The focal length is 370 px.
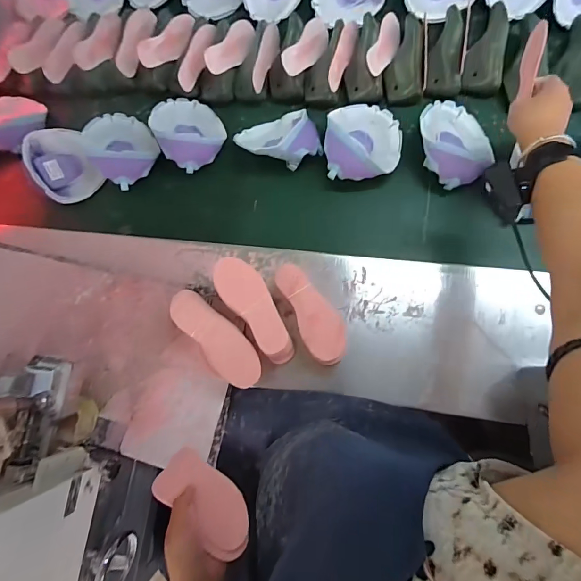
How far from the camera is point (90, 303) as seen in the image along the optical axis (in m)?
0.661

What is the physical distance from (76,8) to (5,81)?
0.216 m

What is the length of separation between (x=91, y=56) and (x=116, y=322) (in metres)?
0.538

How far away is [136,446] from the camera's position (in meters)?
0.612

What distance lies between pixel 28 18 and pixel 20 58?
4.87 inches

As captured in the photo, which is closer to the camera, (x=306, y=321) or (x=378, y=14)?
(x=306, y=321)

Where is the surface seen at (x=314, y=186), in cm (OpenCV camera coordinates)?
(4.5, -19.4, 69.1)

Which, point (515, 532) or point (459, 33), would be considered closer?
point (515, 532)

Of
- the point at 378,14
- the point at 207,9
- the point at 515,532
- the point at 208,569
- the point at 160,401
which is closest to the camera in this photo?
the point at 515,532

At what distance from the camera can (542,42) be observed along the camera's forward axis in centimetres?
55.9

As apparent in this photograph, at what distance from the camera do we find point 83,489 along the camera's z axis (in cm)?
51.6

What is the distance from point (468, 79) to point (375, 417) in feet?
2.022

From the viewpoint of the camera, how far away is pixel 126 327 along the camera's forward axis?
2.112 feet

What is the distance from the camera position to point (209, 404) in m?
0.610

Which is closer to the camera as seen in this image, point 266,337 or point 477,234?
point 266,337

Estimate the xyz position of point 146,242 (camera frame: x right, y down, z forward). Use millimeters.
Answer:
(-271, -91, 696)

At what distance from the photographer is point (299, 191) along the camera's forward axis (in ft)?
2.279

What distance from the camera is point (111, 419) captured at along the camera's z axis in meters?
0.616

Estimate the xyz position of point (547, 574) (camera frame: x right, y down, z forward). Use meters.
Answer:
(0.120, 0.132, 0.171)

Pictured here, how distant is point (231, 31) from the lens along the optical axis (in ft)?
2.340

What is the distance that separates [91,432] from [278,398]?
1.037ft

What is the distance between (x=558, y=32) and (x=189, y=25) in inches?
27.50

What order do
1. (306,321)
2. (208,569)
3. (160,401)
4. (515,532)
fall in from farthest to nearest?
(160,401)
(306,321)
(208,569)
(515,532)
